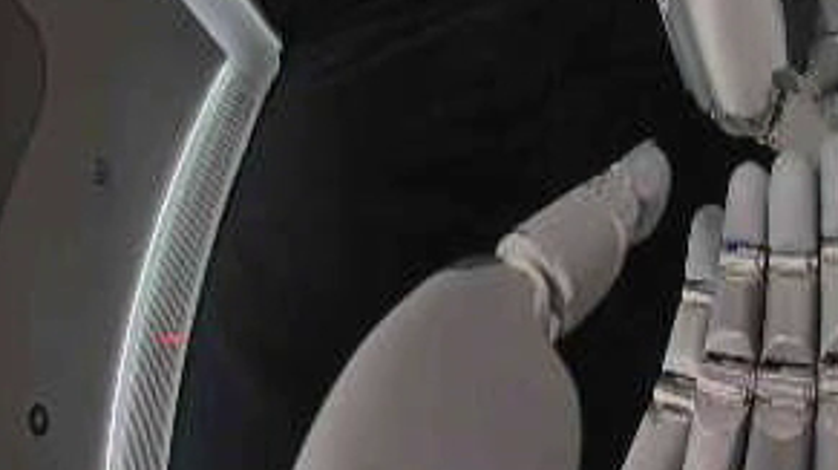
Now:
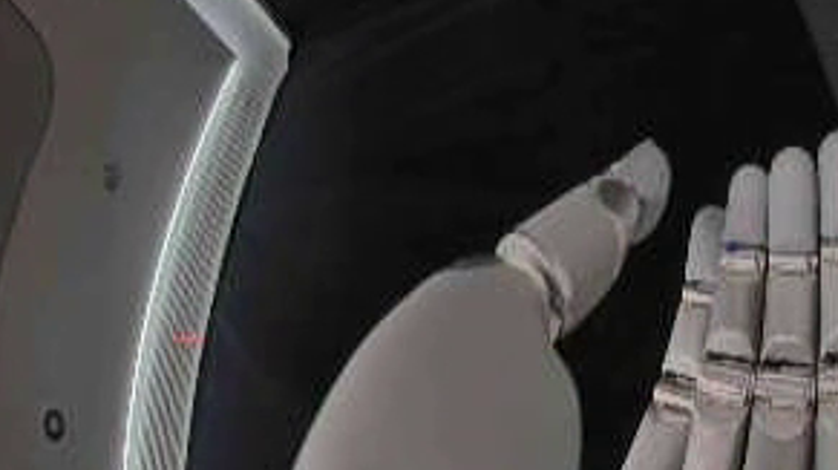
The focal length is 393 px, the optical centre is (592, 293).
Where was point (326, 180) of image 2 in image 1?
[315, 185]
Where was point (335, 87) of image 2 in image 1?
[326, 92]
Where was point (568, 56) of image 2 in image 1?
[559, 76]
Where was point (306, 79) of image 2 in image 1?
[298, 81]
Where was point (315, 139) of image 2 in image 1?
[304, 144]
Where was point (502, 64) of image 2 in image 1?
[493, 80]
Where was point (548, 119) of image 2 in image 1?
[537, 138]
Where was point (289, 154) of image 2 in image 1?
[278, 156]
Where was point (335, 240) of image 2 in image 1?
[323, 247]
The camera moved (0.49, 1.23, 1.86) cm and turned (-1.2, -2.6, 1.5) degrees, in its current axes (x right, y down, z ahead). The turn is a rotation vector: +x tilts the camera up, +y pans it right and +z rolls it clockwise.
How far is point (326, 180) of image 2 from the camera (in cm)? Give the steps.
In image 1: (315, 185)
Lens distortion: too large to triangulate
Depth by eye ≈ 100.1 cm
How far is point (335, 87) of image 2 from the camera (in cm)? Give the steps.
In image 1: (326, 92)
Lens distortion: too large to triangulate
Depth by eye ≈ 112.8 cm
